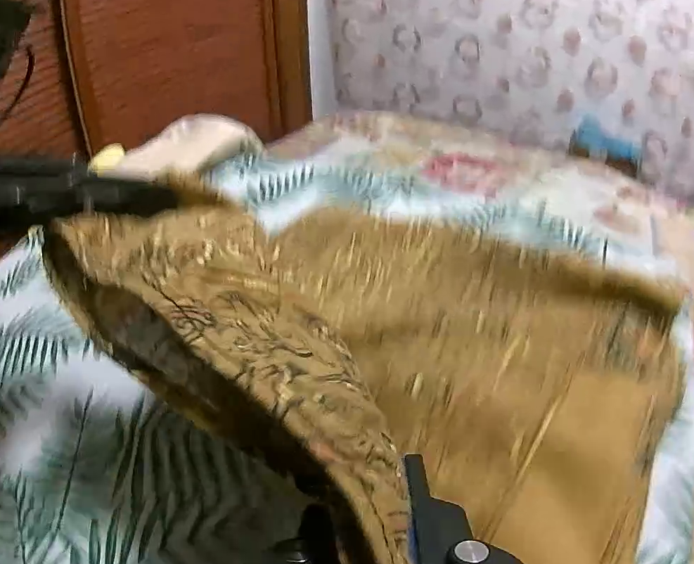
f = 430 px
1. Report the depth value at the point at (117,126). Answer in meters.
Relative to the camera, the point at (117,126) sits at a depth of 0.941 m.
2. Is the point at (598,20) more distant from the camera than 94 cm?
Yes
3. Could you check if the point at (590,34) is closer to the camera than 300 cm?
Yes
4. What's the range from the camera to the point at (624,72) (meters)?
The point at (624,72) is at a depth of 1.500 m.
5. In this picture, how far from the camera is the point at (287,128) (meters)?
The camera sees the point at (287,128) at a depth of 1.576 m.
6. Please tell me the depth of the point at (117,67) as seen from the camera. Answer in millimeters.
Relative to the camera, the point at (117,67) sits at a depth of 875 mm.
